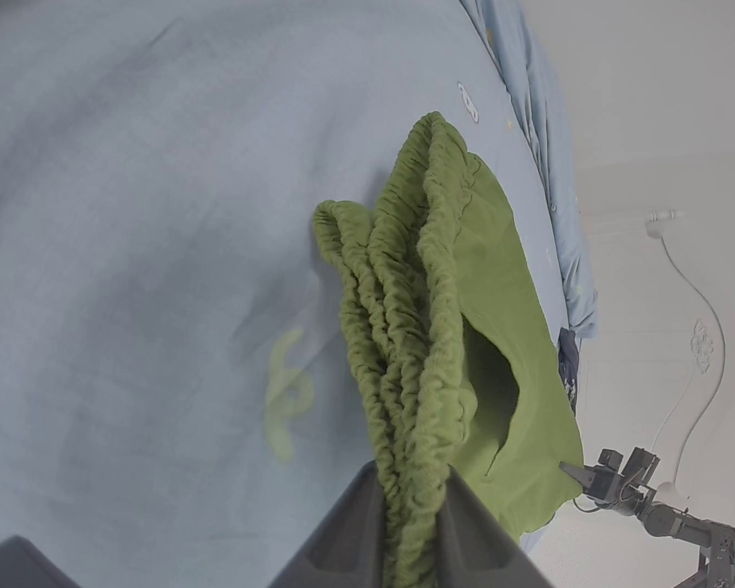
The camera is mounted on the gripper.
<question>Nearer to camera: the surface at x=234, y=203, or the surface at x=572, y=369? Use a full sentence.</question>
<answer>In the depth comparison of the surface at x=234, y=203 and the surface at x=572, y=369, the closer one is the surface at x=234, y=203.</answer>
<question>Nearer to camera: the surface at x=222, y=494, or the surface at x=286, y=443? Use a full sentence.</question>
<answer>In the depth comparison of the surface at x=222, y=494 and the surface at x=286, y=443, the closer one is the surface at x=222, y=494.</answer>
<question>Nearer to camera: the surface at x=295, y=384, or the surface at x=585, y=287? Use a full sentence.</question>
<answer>In the depth comparison of the surface at x=295, y=384 and the surface at x=585, y=287, the closer one is the surface at x=295, y=384.</answer>
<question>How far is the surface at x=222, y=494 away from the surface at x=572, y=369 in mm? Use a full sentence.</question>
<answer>The 3D distance between the surface at x=222, y=494 and the surface at x=572, y=369 comes to 727 mm.</answer>
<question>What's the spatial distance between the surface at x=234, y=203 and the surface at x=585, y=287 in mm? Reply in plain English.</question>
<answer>Straight-line distance, the surface at x=234, y=203 to the surface at x=585, y=287: 892 mm.</answer>
